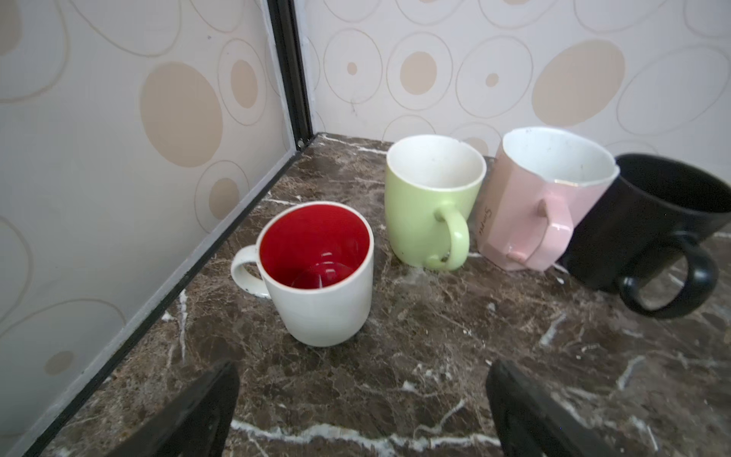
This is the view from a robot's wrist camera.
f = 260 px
(1) Imagine looking back at the camera from the far side of the scene. Would the darker mug @ column 663, row 206 be on your right or left compared to the green mug @ column 435, row 167?
Solution: left
(2) Would the darker mug @ column 663, row 206 appear on the left or right if this photo were shown unmirrored?
Solution: right
(3) If the handle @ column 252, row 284 started tipping sideways toward the green mug @ column 435, row 167, which side of the handle, right or left as the camera sees it, would need a brace?
Solution: right
(4) After the wrist spins the camera 180 degrees about its viewing axis, where does the handle appear, right or left?
Solution: right
